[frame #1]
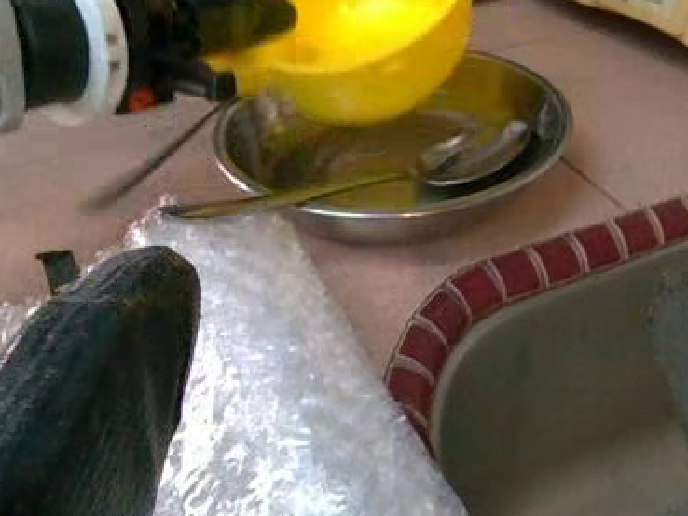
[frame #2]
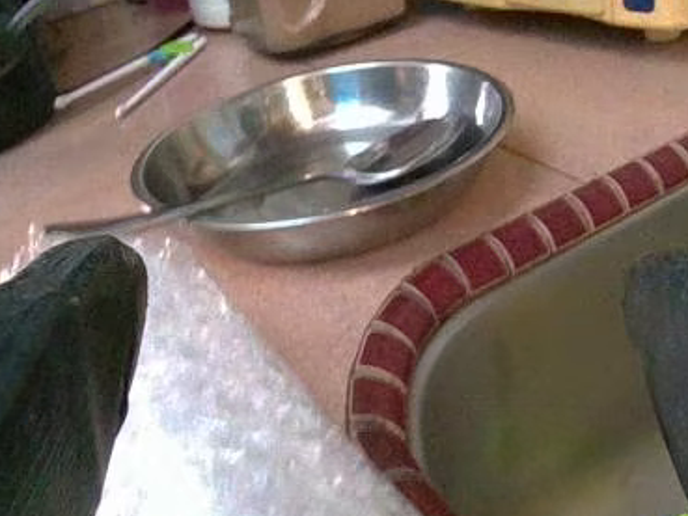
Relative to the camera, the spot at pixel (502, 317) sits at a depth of 10.5 inches.
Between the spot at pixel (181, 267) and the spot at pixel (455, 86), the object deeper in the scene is the spot at pixel (455, 86).
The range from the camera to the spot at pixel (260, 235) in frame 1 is 10.5 inches.
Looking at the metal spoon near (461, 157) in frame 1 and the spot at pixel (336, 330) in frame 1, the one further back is the metal spoon near (461, 157) in frame 1.
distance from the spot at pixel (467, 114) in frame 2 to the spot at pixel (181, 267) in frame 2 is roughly 6.1 inches
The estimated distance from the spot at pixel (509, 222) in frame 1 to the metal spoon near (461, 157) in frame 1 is 1.7 inches.
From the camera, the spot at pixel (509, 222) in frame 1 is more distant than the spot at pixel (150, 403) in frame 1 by 9.1 inches.
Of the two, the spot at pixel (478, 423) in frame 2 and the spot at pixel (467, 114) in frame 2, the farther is the spot at pixel (467, 114) in frame 2.
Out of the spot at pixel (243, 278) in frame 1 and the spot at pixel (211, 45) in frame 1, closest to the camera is the spot at pixel (243, 278) in frame 1.
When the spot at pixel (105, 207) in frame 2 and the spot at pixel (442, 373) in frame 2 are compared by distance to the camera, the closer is the spot at pixel (442, 373) in frame 2.
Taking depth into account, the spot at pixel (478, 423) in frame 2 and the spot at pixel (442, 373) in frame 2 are 1.4 inches apart.
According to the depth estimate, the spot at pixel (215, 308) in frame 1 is 9.0 inches from the camera.
